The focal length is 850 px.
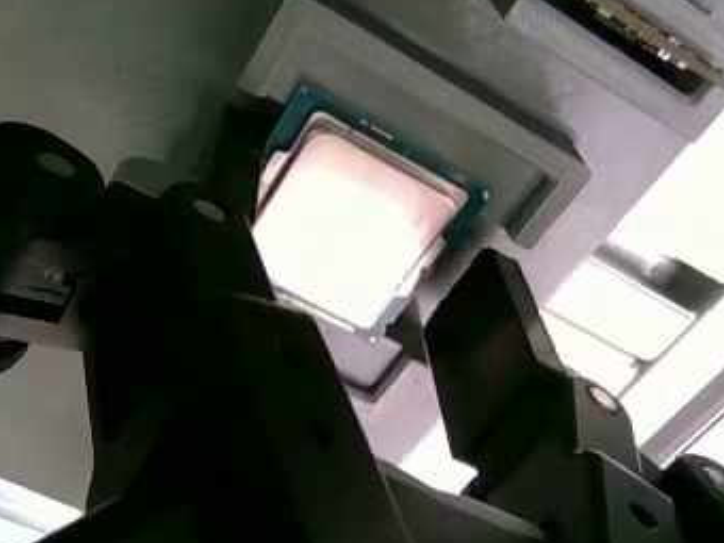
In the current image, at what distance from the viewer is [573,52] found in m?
0.119

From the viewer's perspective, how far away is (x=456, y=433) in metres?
0.138

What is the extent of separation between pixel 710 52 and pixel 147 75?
0.288 ft

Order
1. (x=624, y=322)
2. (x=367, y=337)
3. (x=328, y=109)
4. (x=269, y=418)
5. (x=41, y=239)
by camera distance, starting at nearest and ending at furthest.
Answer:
(x=269, y=418) < (x=41, y=239) < (x=328, y=109) < (x=367, y=337) < (x=624, y=322)

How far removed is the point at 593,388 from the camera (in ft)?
0.406

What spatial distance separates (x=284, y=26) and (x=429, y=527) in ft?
0.257

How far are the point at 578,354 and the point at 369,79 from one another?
0.277 ft

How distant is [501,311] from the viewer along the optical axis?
13.9 centimetres

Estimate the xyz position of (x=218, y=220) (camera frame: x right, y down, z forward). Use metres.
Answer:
(-0.020, -0.007, 0.113)

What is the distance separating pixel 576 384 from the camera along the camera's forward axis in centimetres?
12.2

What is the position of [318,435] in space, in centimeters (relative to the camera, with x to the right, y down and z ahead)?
(-0.4, 1.6, 8.2)

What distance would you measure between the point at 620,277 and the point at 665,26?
6.8cm

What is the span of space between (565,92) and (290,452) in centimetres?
9.4

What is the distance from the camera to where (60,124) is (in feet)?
0.481

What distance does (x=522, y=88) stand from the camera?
146 mm

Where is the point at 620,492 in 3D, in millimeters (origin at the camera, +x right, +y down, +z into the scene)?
(29, 25, 98)

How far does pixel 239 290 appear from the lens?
101 millimetres

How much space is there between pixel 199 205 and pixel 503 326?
2.09 inches

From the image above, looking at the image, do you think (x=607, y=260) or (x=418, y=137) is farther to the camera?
(x=607, y=260)

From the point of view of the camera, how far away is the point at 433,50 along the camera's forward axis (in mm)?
142

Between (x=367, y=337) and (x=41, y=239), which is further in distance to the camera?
(x=367, y=337)

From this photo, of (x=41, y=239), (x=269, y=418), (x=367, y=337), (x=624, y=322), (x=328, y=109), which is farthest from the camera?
(x=624, y=322)

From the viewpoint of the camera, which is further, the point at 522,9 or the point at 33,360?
the point at 33,360
